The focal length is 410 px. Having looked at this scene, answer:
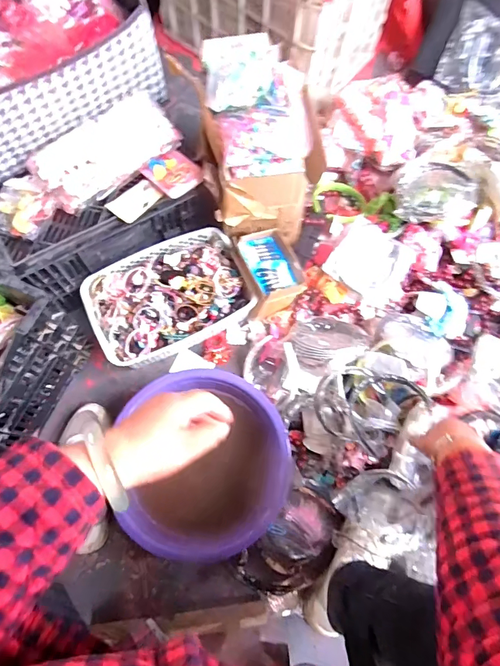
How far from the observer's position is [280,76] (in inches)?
24.60

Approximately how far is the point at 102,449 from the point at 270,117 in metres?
0.582

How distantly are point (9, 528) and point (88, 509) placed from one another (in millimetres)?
49

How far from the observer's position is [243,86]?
62.2cm

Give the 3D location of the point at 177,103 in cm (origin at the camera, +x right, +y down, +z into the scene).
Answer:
(-18.4, -58.6, 104.1)

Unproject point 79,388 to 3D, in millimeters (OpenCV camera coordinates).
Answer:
(-331, 108, 794)

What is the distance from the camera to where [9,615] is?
0.266 m

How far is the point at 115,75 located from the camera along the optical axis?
65.6 cm

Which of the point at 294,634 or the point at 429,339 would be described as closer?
the point at 294,634

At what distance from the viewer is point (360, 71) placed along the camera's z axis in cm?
113.7

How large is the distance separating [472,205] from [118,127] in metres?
0.671

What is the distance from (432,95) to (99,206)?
80.4 cm

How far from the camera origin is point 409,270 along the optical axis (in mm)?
884

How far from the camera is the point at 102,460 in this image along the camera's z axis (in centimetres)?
31.0

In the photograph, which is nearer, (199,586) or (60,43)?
(60,43)

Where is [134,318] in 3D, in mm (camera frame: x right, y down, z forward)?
(-207, -27, 734)

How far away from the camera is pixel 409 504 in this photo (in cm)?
57.9

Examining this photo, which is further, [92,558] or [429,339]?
[429,339]

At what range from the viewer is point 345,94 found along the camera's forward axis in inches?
39.73

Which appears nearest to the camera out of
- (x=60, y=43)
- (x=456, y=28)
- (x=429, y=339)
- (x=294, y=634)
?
(x=60, y=43)

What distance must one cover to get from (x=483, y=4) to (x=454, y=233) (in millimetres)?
600

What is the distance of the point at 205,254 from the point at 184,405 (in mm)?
496

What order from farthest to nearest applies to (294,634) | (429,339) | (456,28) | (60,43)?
(456,28) → (429,339) → (294,634) → (60,43)
